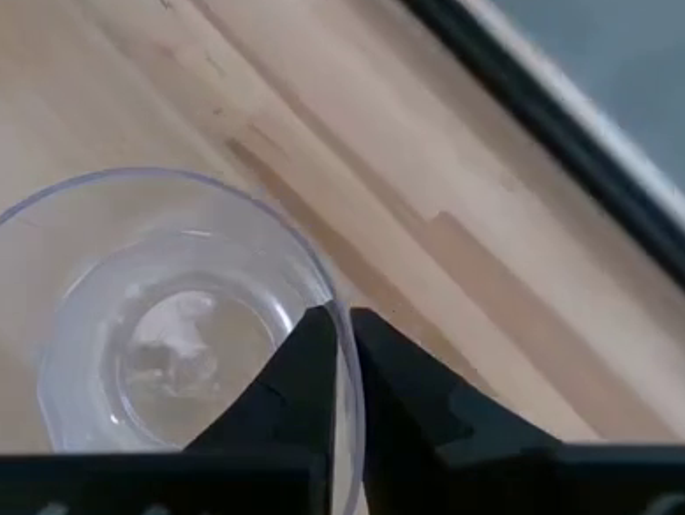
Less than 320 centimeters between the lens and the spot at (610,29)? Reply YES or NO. YES
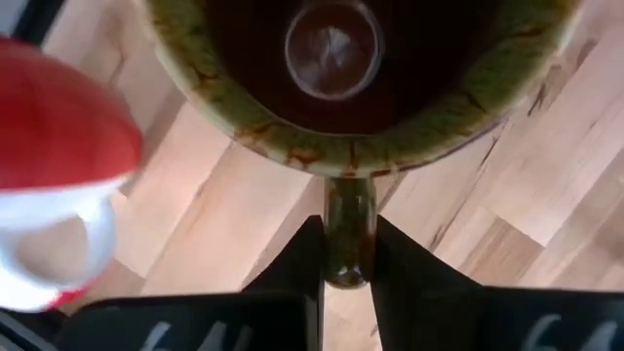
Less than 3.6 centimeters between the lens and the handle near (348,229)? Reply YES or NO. NO
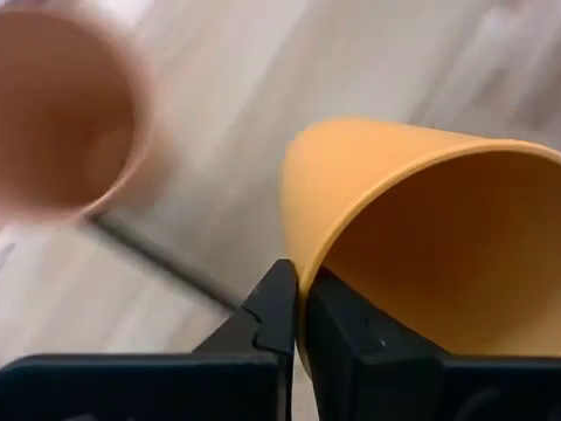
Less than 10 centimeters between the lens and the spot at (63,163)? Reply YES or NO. NO
